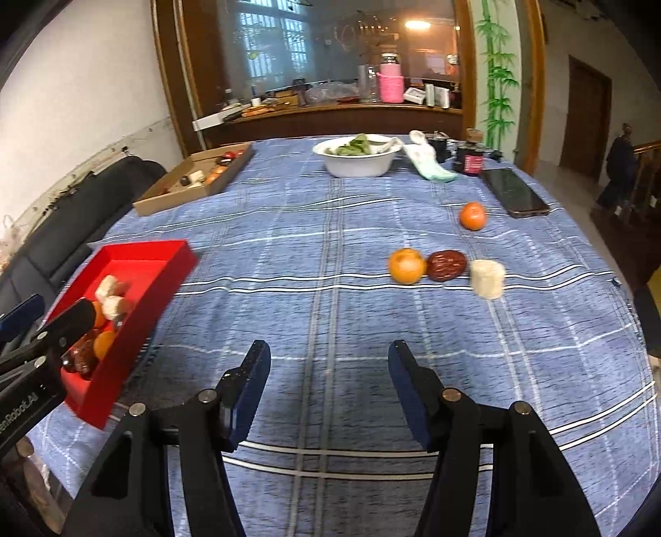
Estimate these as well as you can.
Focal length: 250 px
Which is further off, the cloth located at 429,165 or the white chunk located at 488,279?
cloth
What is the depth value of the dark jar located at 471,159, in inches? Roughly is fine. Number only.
15
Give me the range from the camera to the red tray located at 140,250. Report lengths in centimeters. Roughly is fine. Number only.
30
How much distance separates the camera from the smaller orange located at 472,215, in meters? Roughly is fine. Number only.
0.26
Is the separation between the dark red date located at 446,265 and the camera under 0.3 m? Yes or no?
Yes
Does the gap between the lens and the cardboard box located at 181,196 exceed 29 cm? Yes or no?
Yes
